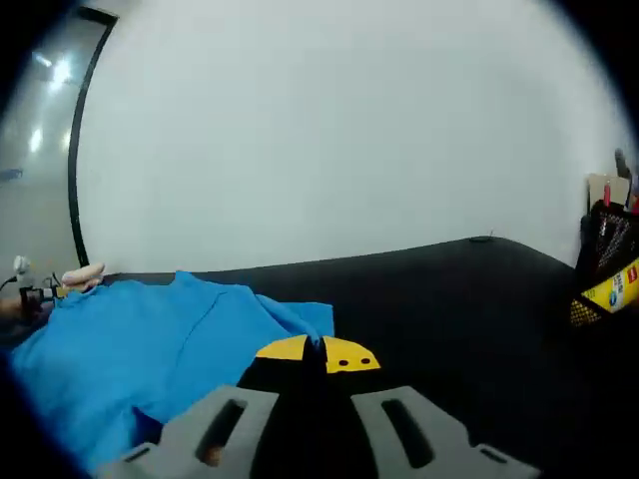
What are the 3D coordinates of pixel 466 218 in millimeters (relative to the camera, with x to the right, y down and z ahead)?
(255, -36, 295)

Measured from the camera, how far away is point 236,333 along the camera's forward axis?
0.516 feet

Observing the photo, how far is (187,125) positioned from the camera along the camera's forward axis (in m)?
0.314

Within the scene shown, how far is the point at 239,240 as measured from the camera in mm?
362

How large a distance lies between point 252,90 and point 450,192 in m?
0.379

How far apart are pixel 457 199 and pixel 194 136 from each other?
1.611 feet

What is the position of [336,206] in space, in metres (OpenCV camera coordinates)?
(0.029, -0.051, 0.322)

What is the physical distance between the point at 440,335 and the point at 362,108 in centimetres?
31.3

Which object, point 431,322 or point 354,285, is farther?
point 354,285

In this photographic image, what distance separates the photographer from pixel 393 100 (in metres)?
0.263

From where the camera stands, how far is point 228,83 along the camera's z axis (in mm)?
283

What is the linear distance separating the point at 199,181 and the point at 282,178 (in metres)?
0.170

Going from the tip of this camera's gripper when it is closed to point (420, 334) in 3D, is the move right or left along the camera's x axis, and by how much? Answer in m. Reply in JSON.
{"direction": "right", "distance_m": 0.066}

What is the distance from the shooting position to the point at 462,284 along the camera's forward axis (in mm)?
179

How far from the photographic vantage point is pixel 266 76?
0.275 meters

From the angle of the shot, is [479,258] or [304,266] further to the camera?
[304,266]

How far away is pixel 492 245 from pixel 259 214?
1.281ft

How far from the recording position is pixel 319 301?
0.696 feet

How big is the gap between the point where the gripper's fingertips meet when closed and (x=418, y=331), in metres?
0.069

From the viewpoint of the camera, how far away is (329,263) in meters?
0.321

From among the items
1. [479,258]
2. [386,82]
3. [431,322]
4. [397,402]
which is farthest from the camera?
[386,82]

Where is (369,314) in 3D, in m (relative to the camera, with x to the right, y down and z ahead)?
(0.046, 0.068, 0.175)

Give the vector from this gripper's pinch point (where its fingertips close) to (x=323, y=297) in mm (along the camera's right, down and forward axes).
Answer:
(-5, 8, 92)

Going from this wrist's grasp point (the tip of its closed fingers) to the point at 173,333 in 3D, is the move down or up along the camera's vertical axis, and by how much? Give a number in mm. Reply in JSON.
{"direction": "down", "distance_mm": 39}

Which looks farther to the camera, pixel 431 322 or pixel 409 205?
pixel 409 205

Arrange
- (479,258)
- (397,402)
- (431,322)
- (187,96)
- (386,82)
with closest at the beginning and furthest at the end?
(397,402)
(431,322)
(479,258)
(386,82)
(187,96)

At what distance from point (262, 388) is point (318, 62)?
1.320 feet
